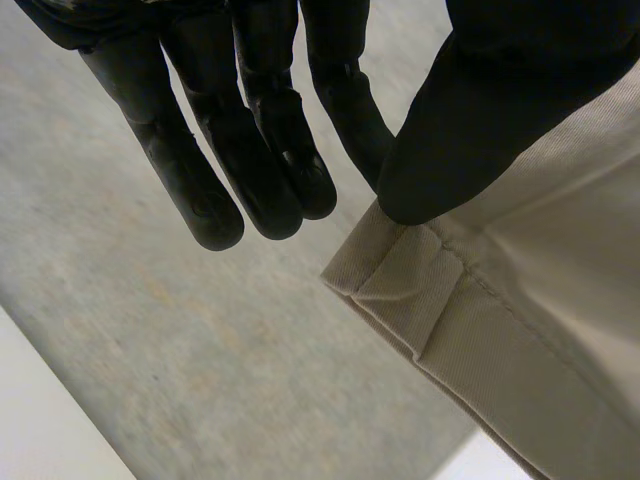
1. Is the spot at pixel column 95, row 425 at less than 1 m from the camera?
Yes.
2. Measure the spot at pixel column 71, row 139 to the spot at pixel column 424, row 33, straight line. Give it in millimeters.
758
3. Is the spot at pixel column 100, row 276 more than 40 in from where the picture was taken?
No.
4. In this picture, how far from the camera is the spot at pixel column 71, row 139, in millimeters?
737
